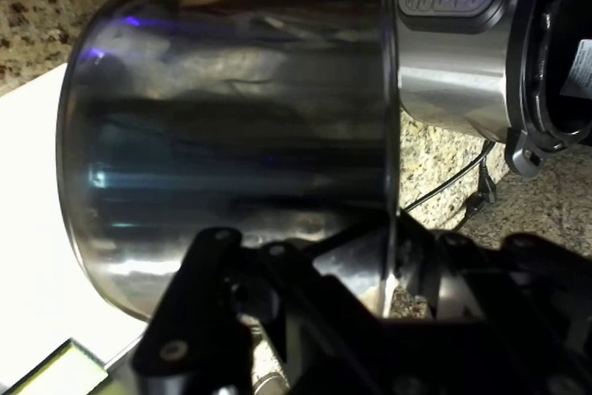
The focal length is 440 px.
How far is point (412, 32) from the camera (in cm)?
44.1
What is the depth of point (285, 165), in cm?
14.2
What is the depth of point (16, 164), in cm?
46.3
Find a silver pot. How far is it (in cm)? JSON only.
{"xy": [228, 109], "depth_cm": 14.4}
